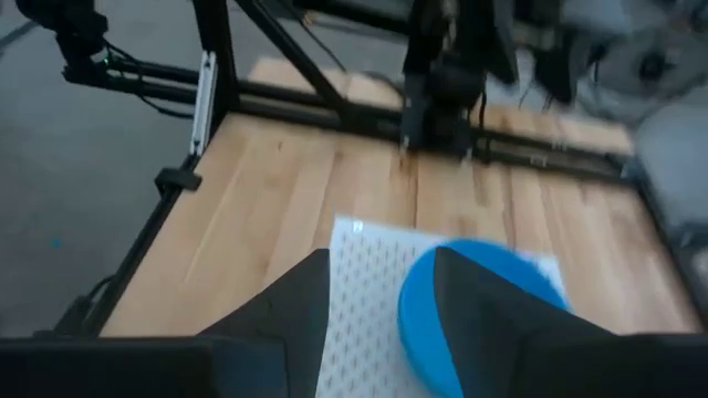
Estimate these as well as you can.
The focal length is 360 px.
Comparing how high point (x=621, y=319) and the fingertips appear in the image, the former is lower.
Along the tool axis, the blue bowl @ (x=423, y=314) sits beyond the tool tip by 98mm.
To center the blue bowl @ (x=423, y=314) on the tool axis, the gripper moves 37mm to the right and 96mm down.
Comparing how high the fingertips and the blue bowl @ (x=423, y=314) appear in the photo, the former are higher.
